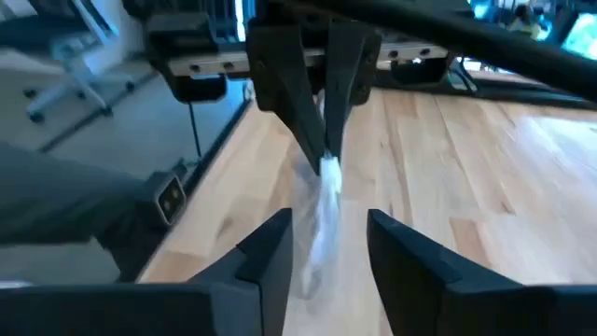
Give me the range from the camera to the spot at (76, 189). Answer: ~56.8 centimeters
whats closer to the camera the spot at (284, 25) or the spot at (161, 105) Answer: the spot at (284, 25)
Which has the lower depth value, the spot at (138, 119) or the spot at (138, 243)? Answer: the spot at (138, 243)
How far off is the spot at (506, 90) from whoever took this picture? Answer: ~64.1 centimeters
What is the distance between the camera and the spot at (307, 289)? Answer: ~28.2 centimeters
